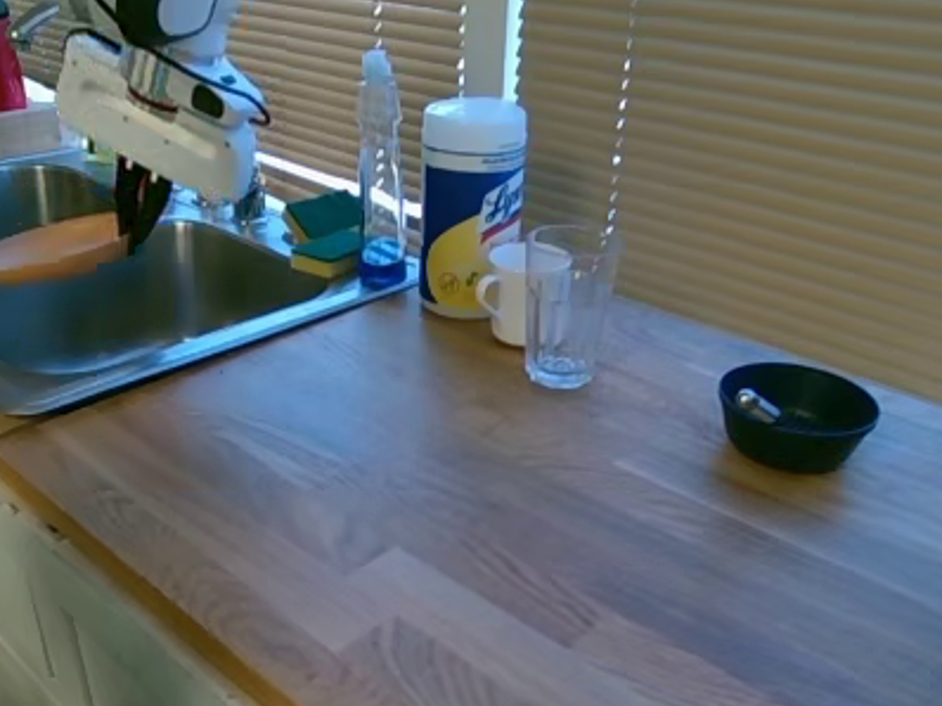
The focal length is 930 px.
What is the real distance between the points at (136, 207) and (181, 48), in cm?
17.3
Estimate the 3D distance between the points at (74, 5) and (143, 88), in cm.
11.8
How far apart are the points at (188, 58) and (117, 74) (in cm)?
8.6
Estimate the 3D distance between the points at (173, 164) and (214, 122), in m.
0.067
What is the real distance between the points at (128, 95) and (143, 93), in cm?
2.7
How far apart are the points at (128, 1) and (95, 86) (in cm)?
19.0
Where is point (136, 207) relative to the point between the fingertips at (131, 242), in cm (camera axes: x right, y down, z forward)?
1.5, -2.7, -3.5
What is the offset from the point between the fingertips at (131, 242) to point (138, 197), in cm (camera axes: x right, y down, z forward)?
1.9, -3.5, -4.1
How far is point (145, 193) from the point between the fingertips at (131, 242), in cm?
6.5
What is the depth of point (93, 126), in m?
0.881
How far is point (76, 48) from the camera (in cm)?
85.1
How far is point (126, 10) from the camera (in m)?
0.697
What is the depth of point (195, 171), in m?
0.869
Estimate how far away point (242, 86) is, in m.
0.843
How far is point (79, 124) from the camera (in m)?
0.885
